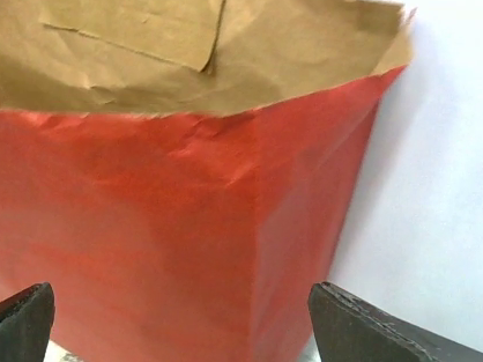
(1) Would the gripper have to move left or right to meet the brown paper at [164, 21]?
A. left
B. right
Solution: A
